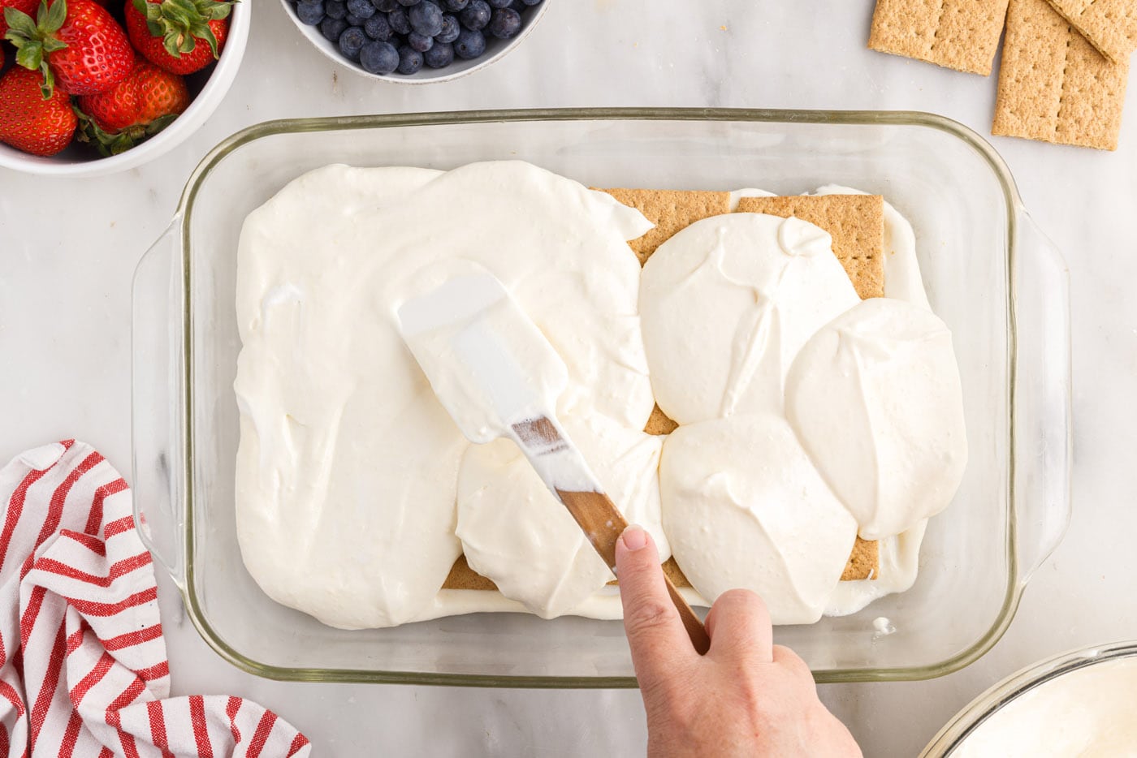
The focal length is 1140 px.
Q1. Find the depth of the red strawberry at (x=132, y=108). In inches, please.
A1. 17.5 in

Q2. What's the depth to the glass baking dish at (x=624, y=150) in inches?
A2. 17.9 in

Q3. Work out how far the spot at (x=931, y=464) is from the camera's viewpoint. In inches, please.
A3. 16.8 in

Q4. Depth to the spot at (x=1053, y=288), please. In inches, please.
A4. 17.9 in

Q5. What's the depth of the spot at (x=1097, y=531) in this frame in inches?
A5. 19.3 in

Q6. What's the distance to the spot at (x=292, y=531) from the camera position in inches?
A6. 17.1 in

